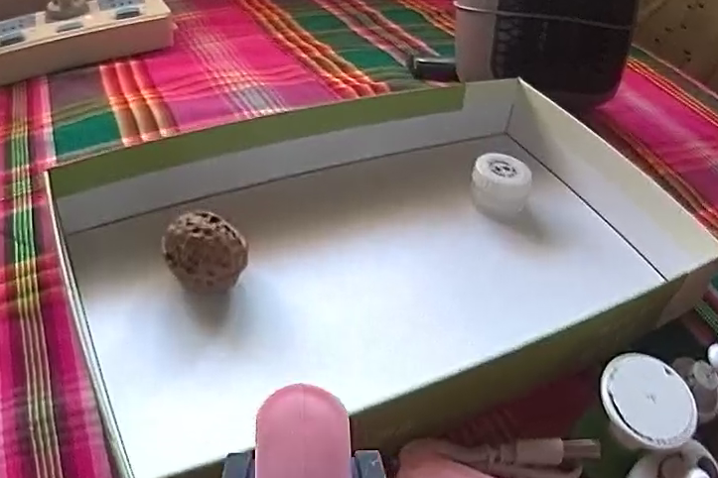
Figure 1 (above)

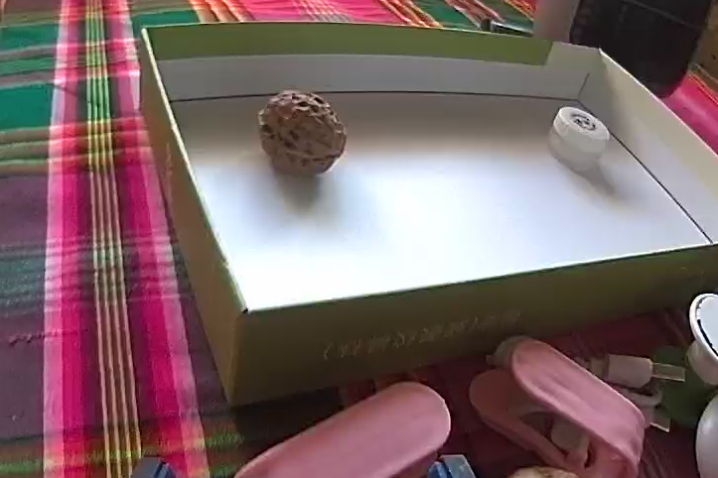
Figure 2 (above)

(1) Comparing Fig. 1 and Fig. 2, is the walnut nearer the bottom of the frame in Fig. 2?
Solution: no
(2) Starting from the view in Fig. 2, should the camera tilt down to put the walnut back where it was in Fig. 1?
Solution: no
